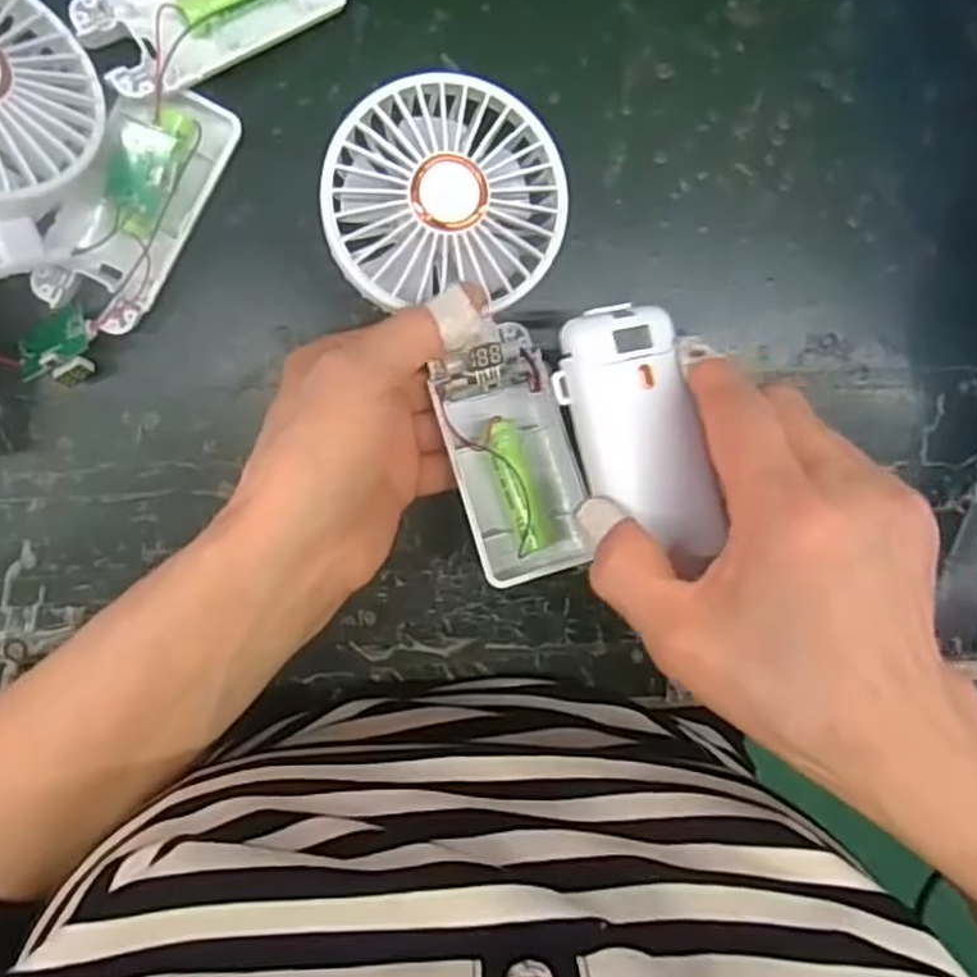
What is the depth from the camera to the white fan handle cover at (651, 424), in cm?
26.1
